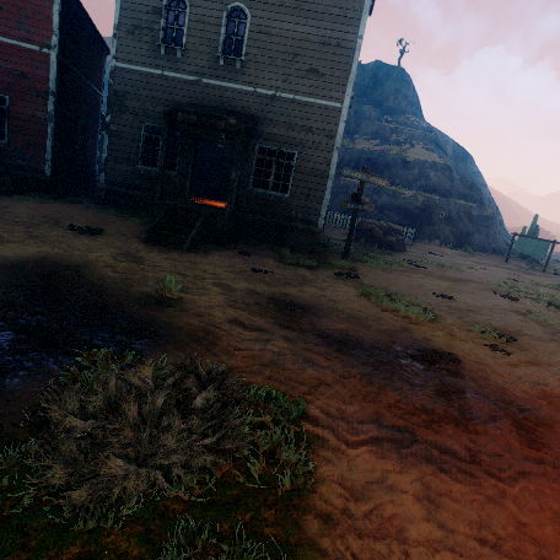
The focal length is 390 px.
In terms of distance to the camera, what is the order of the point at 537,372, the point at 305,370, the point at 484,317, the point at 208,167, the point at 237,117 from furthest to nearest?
1. the point at 208,167
2. the point at 237,117
3. the point at 484,317
4. the point at 537,372
5. the point at 305,370

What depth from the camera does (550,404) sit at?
17.6 ft

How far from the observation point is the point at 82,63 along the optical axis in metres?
16.3

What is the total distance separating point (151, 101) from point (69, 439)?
13.3 meters

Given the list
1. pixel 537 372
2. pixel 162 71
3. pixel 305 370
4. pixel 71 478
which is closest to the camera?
pixel 71 478

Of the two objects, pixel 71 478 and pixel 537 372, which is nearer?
pixel 71 478

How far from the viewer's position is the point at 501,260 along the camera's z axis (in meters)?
28.9

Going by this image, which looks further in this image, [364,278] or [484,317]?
[364,278]

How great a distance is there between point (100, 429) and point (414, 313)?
23.2 feet

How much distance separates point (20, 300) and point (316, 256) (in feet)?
31.6

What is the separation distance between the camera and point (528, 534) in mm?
2942

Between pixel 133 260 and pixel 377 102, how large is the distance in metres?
49.8

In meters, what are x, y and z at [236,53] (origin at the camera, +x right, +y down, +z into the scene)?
(-2.21, -11.56, 20.19)

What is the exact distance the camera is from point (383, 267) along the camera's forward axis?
555 inches

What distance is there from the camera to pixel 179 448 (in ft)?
8.95

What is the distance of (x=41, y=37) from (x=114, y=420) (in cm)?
1499

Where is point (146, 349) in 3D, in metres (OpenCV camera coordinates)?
(-1.55, 0.81, 4.59)

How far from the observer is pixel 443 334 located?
7726mm

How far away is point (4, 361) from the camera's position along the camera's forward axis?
3.76 m

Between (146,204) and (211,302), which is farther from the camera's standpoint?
(146,204)

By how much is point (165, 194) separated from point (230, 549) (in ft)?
43.0

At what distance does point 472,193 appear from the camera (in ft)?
114

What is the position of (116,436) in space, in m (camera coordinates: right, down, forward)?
(-1.12, 1.07, 2.70)
